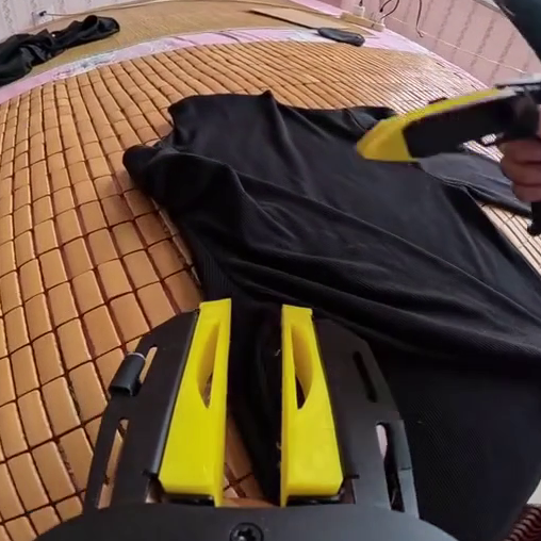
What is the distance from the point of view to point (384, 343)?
0.743ft

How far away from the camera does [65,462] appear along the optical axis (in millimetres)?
146

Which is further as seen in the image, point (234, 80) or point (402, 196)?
point (234, 80)

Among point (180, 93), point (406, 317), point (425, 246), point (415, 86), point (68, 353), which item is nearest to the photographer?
point (68, 353)

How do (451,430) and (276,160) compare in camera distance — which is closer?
(451,430)

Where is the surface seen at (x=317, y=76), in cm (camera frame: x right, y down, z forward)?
(9.7, -39.5, 53.9)

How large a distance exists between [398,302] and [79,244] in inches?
11.72

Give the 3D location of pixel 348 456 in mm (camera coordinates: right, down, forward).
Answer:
(19, 44, 62)

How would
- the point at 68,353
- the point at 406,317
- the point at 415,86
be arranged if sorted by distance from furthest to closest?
1. the point at 415,86
2. the point at 406,317
3. the point at 68,353

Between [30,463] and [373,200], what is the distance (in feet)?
1.324

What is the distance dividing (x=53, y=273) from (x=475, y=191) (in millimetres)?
520

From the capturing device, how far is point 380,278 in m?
0.264

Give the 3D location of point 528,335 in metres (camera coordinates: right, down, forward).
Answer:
(0.288, 0.064, 0.255)

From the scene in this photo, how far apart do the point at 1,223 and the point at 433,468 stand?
47.3cm

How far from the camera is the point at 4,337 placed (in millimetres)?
186

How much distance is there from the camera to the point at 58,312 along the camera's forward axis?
207 millimetres

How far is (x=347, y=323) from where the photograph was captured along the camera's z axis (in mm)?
237

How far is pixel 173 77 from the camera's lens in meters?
0.473

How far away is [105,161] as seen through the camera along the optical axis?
31.6 cm

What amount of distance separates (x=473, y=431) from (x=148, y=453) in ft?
0.848

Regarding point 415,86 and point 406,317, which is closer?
point 406,317

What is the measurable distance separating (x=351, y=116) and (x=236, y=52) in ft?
1.168

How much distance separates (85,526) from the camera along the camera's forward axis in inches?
1.47
